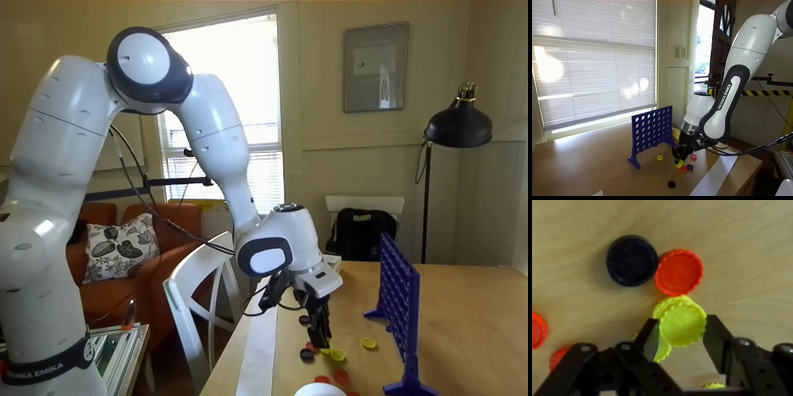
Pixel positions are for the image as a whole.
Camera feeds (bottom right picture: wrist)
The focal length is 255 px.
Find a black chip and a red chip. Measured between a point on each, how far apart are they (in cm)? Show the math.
Black chip: at (632, 261), depth ≈ 15.6 cm
Red chip: at (678, 272), depth ≈ 16.8 cm
Gap in the image plane ≈ 3.1 cm
Depth gap = 16.8 - 15.6 = 1.2 cm
Distance = sqrt(gap in the image plane^2 + depth gap^2) = sqrt(3.1^2 + 1.2^2) = 3.3 cm
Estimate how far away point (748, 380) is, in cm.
8.9
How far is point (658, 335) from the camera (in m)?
0.169
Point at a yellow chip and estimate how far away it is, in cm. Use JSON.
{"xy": [683, 327], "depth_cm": 17.4}
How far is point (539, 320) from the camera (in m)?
0.171
